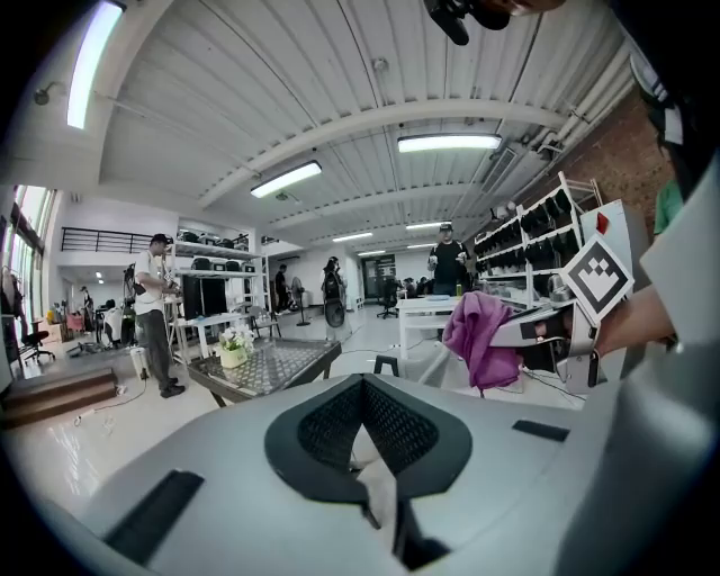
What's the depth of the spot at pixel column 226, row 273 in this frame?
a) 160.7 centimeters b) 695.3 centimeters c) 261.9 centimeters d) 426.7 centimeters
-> c
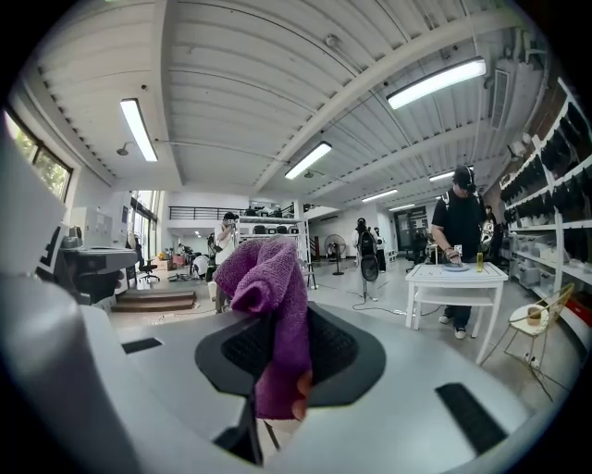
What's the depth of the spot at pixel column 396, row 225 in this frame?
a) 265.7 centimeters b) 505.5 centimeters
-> b
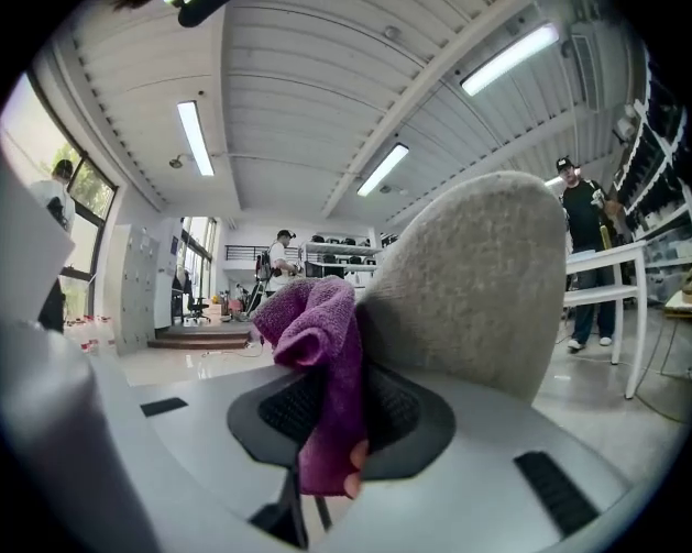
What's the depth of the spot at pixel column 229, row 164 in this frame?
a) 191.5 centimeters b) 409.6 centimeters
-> a
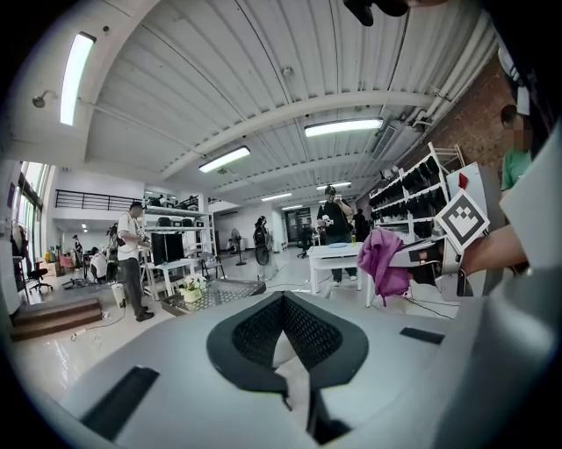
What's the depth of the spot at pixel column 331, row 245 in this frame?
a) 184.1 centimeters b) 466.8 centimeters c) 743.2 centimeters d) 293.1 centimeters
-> a
